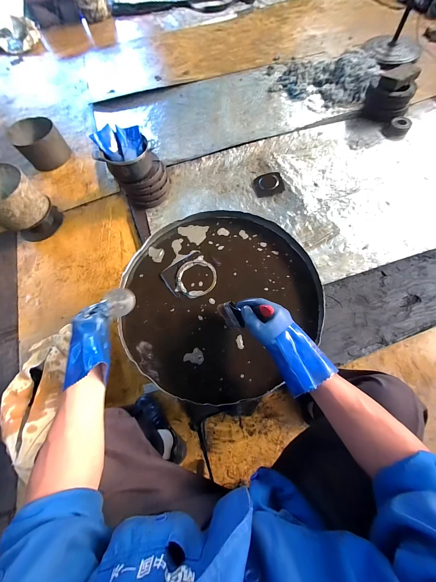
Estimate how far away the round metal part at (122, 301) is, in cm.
54.0
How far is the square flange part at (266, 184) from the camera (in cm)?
129.0
